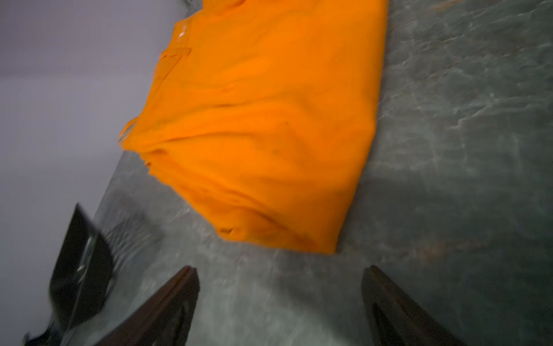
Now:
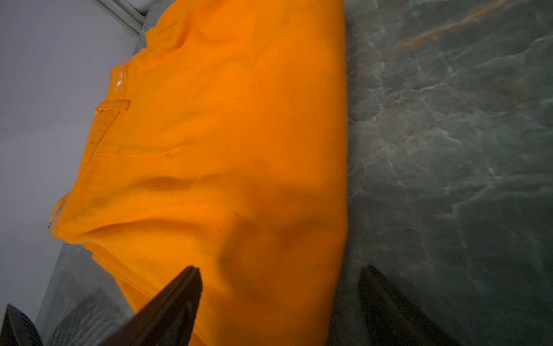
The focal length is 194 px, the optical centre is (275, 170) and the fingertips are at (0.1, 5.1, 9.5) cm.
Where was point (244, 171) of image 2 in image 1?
[294, 97]
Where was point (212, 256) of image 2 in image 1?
[265, 153]
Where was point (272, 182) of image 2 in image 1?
[316, 104]
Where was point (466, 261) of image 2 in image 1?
[463, 156]
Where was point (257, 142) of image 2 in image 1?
[306, 77]
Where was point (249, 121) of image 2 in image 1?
[300, 61]
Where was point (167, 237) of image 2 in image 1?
[226, 142]
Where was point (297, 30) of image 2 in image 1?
out of view
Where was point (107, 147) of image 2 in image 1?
[171, 83]
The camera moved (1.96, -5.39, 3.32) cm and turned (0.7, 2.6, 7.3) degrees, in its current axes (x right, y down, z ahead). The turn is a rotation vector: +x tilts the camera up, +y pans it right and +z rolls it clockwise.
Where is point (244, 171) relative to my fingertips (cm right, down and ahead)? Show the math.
In image 1: (294, 97)
Lens distortion: small
Corrected for the turn = (294, 97) rotated by (-0.7, -2.6, -7.3) degrees = (276, 99)
Disparity in y = 99 − 171 = -72 px
Pixels from centre = 99 − 170 = -71 px
Depth = (focal length × move down − pixels from centre × move ahead) / disparity = (194 × (-5.39) − (-71) × 3.32) / (-72) = (-1045.66 − (-235.72)) / (-72) = -809.94 / (-72) = 11.2 cm
Right of the camera = (x − centre x) × depth / focal length = (244 − 275) × 11.2 / 194 = -1.8 cm
Down from the camera = (y − centre y) × depth / focal length = (171 − 170) × 11.2 / 194 = 0.1 cm
Offset = (right, down, depth) − fingertips = (-1.8, 0.1, 11.2) − (0.1, 5.1, 9.5) = (-1.9, -5.0, 1.7) cm
Between the fingers? no
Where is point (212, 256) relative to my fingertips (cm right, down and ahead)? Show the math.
In image 1: (265, 153)
Lens distortion: small
Corrected for the turn = (265, 153) rotated by (-0.7, -2.6, -7.3) degrees = (254, 157)
Disparity in y = 157 − 256 = -99 px
Pixels from centre = 157 − 170 = -13 px
Depth = (focal length × move down − pixels from centre × move ahead) / disparity = (194 × (-5.39) − (-13) × 3.32) / (-99) = (-1045.66 − (-43.16)) / (-99) = -1002.5 / (-99) = 10.1 cm
Right of the camera ≈ -3.3 cm
Down from the camera ≈ 4.2 cm
Offset = (right, down, depth) − fingertips = (-3.3, 4.2, 10.1) − (0.1, 5.1, 9.5) = (-3.4, -0.9, 0.6) cm
Between the fingers? maybe
